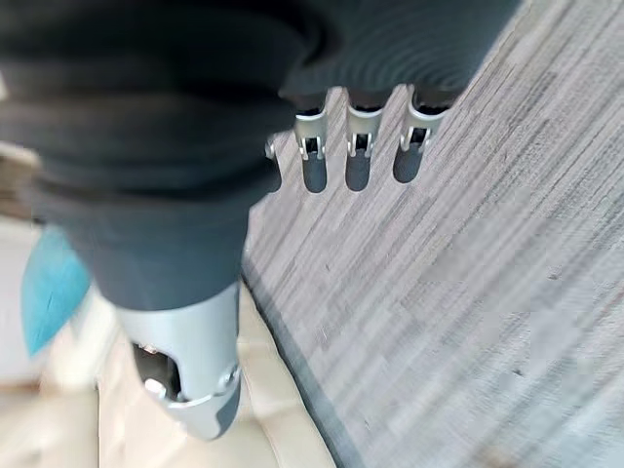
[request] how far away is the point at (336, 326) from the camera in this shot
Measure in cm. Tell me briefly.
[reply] I'd say 83.4 centimeters.
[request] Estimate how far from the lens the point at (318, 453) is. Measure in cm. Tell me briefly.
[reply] Depth: 67.7 centimeters.
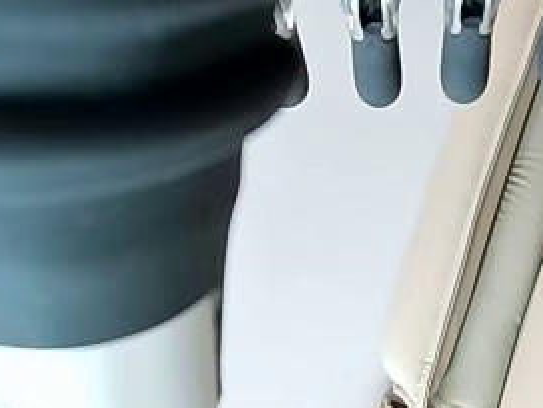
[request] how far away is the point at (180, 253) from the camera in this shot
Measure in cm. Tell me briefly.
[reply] I'd say 6.8 centimeters.
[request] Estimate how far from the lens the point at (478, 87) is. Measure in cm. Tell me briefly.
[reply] Depth: 17.9 centimeters.
